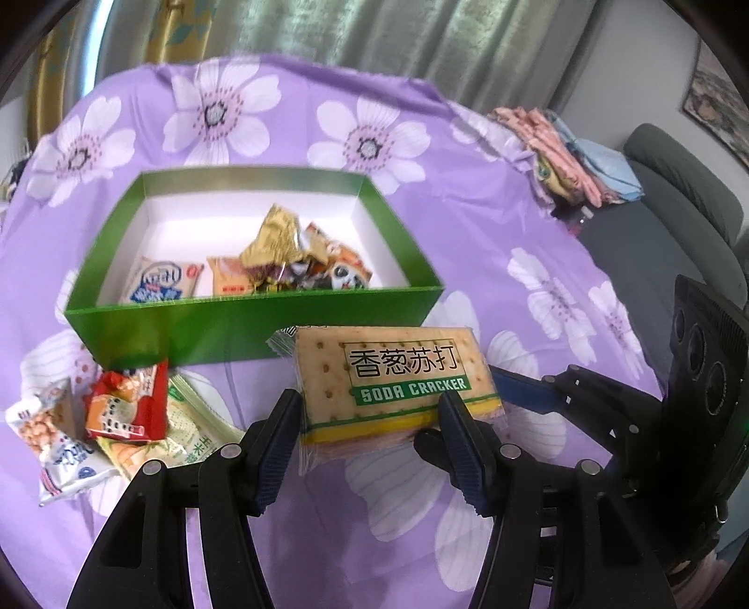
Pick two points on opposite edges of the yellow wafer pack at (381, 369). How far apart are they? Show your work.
Actual size ≈ 5.0 cm
Opposite edges: (369, 327), (402, 442)
Apparent size = √((402 - 369)² + (442 - 327)²) = 120 px
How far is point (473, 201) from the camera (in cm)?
49.3
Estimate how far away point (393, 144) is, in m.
0.455
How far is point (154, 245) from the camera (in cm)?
22.0
